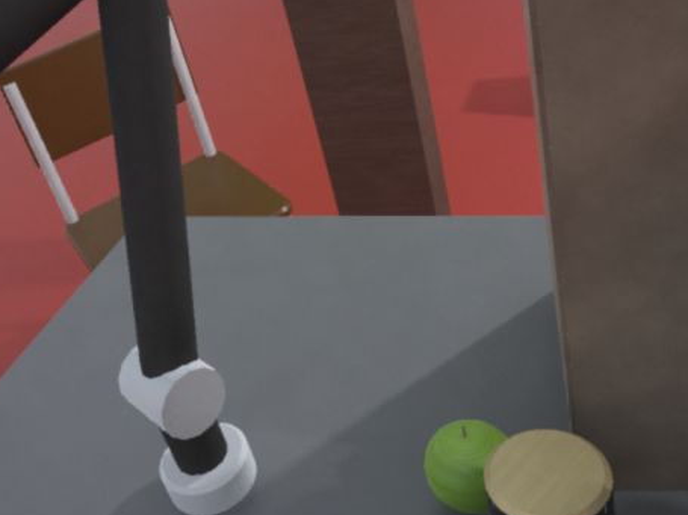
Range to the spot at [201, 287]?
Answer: 95.0 cm.
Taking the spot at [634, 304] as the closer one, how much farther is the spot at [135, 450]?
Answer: Estimated 23.3 cm.
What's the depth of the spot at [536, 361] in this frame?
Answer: About 74.6 cm.
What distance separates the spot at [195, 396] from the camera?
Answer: I'd estimate 61.9 cm.
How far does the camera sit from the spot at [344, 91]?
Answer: Approximately 208.1 cm.
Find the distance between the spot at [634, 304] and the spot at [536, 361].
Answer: My estimate is 23.3 cm.
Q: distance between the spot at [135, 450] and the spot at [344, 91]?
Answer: Best guess: 147.0 cm.
